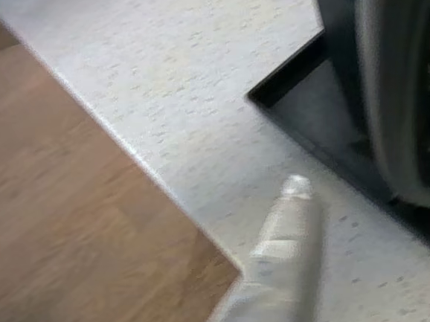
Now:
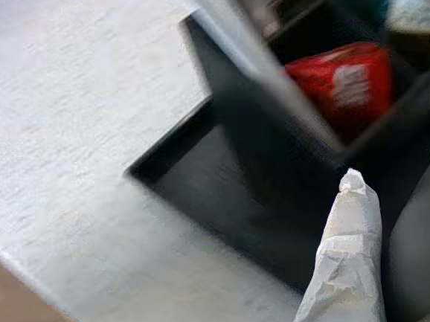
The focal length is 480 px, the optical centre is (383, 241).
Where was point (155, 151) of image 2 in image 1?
[270, 79]
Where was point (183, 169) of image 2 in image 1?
[294, 97]
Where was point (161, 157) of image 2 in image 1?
[276, 85]
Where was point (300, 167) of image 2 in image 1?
hidden
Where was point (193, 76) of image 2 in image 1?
[308, 15]
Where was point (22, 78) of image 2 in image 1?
[166, 16]
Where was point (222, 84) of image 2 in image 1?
[333, 16]
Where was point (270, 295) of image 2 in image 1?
[364, 214]
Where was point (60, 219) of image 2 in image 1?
[190, 136]
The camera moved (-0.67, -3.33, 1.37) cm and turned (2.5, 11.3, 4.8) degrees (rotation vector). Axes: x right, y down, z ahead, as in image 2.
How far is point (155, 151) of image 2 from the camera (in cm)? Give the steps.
Match in image 1: (270, 79)
Lens distortion: small
Without the rotation = (270, 79) rotated by (-2.5, -11.3, -4.8) degrees = (153, 106)
Parallax in y = 106 − 151 = -45 px
Pixels from centre = 106 − 241 = -135 px
Depth = (focal length × move down − pixels from centre × move ahead) ÷ parallax = (480 × (-3.33) − (-135) × 1.37) ÷ (-45) = (-1598.4 − (-184.95)) ÷ (-45) = -1413.45 ÷ (-45) = 31.4 cm
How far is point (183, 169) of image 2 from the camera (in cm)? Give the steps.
Match in image 1: (294, 97)
Lens distortion: small
Without the rotation = (294, 97) rotated by (-2.5, -11.3, -4.8) degrees = (181, 124)
Parallax in y = 124 − 169 = -45 px
Pixels from centre = 124 − 241 = -117 px
Depth = (focal length × move down − pixels from centre × move ahead) ÷ parallax = (480 × (-3.33) − (-117) × 1.37) ÷ (-45) = (-1598.4 − (-160.29)) ÷ (-45) = -1438.11 ÷ (-45) = 32.0 cm
